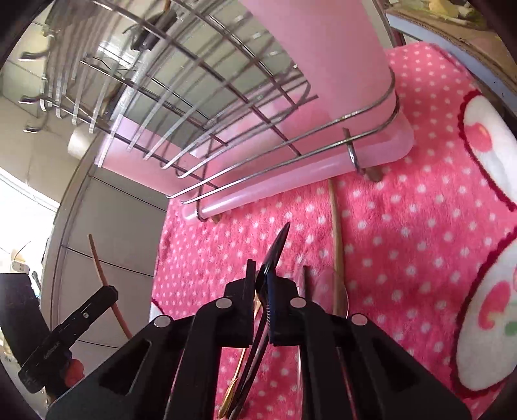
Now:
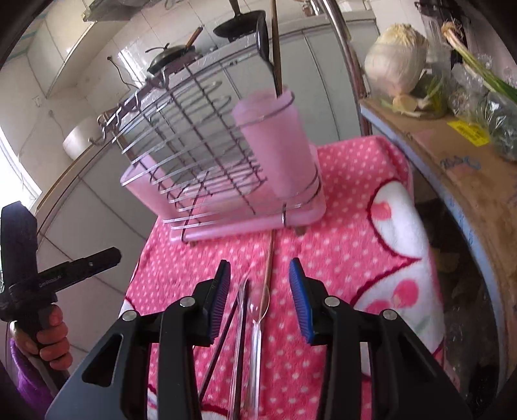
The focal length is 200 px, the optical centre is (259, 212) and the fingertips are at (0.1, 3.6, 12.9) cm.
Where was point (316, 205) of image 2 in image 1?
[398, 129]
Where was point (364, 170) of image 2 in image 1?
[436, 80]
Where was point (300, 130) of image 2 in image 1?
out of view
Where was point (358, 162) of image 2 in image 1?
[423, 71]
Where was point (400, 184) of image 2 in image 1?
[487, 100]
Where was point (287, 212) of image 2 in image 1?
[355, 144]
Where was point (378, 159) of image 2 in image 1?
[447, 66]
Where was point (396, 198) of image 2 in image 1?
[491, 119]
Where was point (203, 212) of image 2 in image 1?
[219, 170]
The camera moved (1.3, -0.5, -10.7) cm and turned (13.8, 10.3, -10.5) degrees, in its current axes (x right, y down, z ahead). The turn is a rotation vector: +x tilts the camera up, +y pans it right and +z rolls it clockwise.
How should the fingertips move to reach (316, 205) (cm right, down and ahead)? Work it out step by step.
Match in image 1: (398, 129)
Lens distortion: too large to triangulate
Estimated depth ≈ 23.2 cm
Right of the camera ≈ 6.8 cm
Down from the camera ≈ -0.8 cm
Offset = (right, down, depth) − fingertips = (6.8, -0.8, 23.2) − (0.1, 3.6, 12.9) = (6.7, -4.4, 10.3) cm
Is that point where the fingertips would close? no
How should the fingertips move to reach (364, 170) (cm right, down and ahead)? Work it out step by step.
Match in image 1: (436, 80)
Lens distortion: too large to triangulate
Estimated depth ≈ 26.5 cm
Right of the camera ≈ 15.8 cm
Down from the camera ≈ -6.2 cm
Offset = (right, down, depth) − fingertips = (15.8, -6.2, 26.5) − (0.1, 3.6, 12.9) = (15.7, -9.8, 13.6) cm
Is that point where the fingertips would close? no
